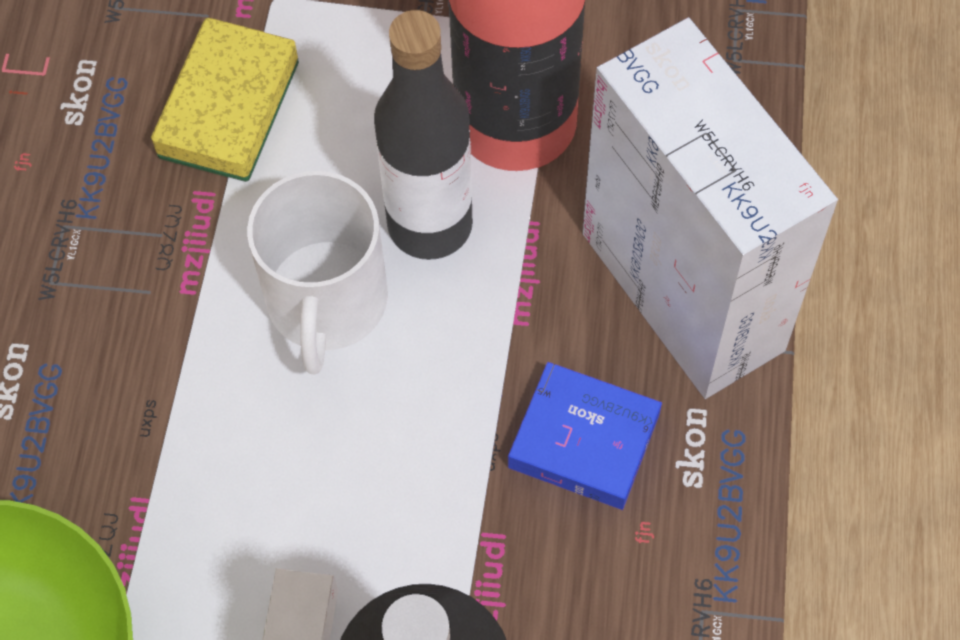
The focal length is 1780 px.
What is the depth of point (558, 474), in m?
1.137
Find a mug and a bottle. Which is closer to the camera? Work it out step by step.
Mug: pixel (319, 247), depth ≈ 122.7 cm
Bottle: pixel (423, 145), depth ≈ 109.5 cm
Depths: 109.5 < 122.7
Closer to the camera: bottle
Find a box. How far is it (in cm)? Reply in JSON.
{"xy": [701, 206], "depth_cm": 101.1}
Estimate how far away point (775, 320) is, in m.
1.127
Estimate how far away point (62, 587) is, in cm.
111.2
